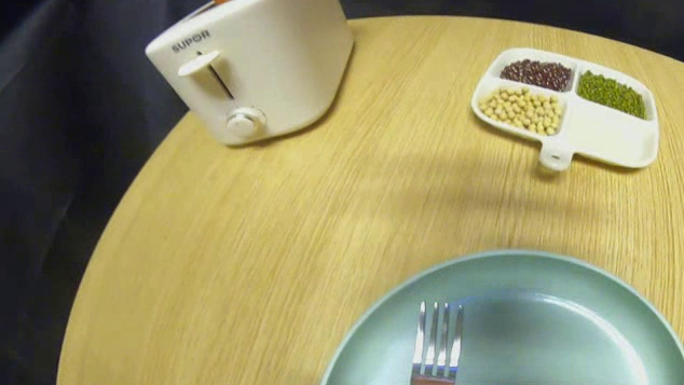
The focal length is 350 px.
Operator: which of point [371, 367] and the desk at [242, 293] does the camera see from farther away
Robot: the desk at [242, 293]
Operator: Seen from the camera, which is farther off, point [479, 196] or point [457, 372]?
Robot: point [479, 196]
Operator: Give the depth of the plate at [586, 357] relative to the camera. [centimeters]
Robot: 13 centimetres
Operator: Figure out whether point [217, 322] or point [337, 339] is nearer the camera.
Robot: point [337, 339]
Operator: Which is the closer of the two, point [220, 81] or point [448, 376]?
Robot: point [448, 376]
